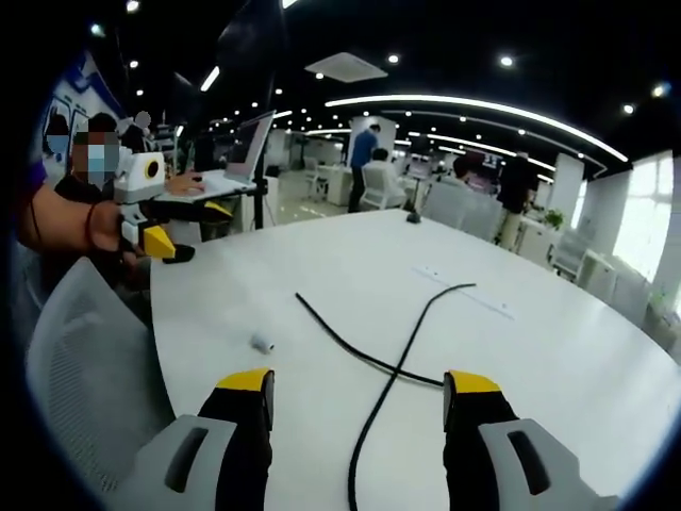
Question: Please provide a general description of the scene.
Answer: The photo shows a pale table in a busy open-plan office with a dark ceiling and bright strip lights. Black cord-like pieces and a small light-coloured object lie on the table, with the jaws of a gripper in the foreground. Several people are standing or sitting among the desks and chairs beyond.

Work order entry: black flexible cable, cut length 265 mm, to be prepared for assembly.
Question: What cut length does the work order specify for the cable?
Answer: The work order specifies a cut length of 265 mm.

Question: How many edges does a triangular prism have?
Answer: Nine edges.

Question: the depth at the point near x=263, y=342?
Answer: The camera is 293 mm from the point near x=263, y=342.

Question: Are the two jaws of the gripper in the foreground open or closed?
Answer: The two jaws are open, with a clear gap between them.

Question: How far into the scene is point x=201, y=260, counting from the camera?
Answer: The depth is 472 mm.

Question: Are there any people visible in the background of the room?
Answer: Yes, there are.

